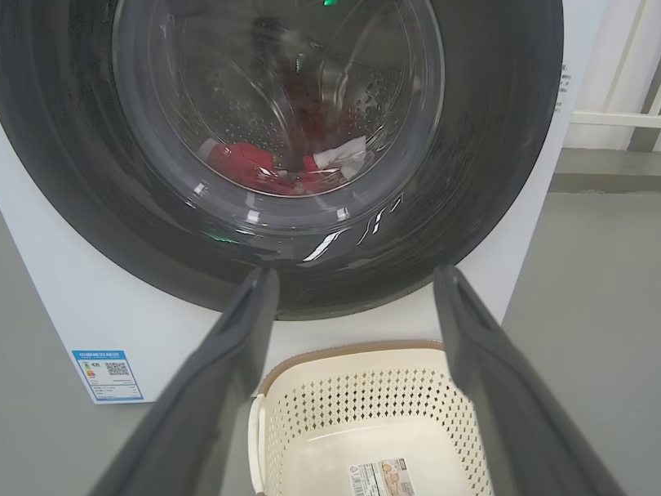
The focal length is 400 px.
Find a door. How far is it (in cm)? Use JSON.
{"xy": [494, 132], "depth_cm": 35.3}
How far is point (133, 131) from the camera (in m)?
0.371
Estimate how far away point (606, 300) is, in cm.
81.7
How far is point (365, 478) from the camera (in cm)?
51.2
